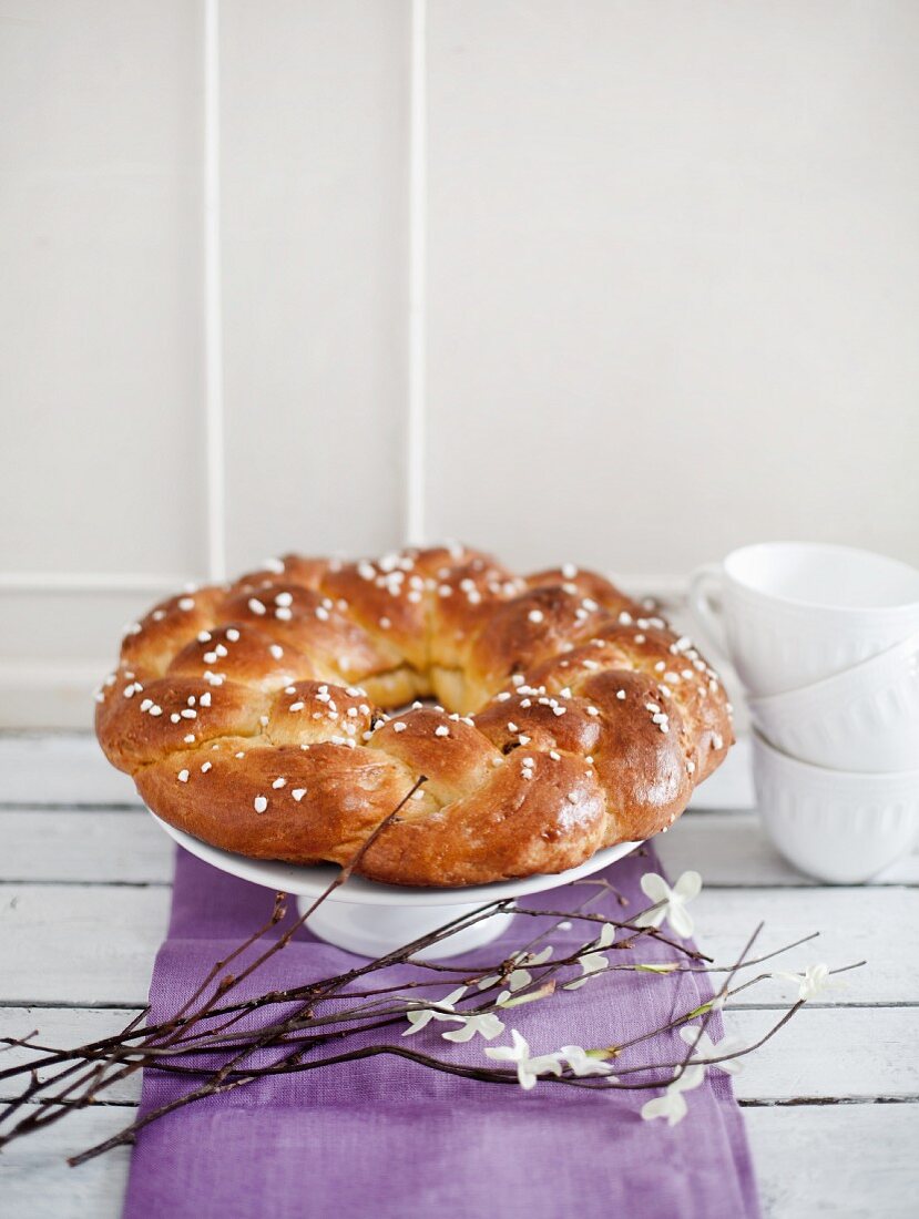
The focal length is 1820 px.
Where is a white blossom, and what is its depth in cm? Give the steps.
Position in the image: (526, 1061)
Edge pixels: (489, 1046), (560, 1074)
Size in the image = √((560 - 489)² + (1074 - 1046)²) = 76 px
Actual size ≈ 3.1 cm
Distance = focal length · actual size / size in the image = 1820 · 3.1 / 76 = 74.2 cm
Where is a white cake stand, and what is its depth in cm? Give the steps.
Position in the image: (388, 904)
Edge pixels: (154, 817), (633, 850)
Size in the image = √((633 - 154)² + (850 - 817)²) = 480 px
Actual size ≈ 22.1 cm
Distance = focal length · actual size / size in the image = 1820 · 22.1 / 480 = 83.8 cm
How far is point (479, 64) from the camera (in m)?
1.006
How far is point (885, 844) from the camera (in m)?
0.923
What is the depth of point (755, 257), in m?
1.039
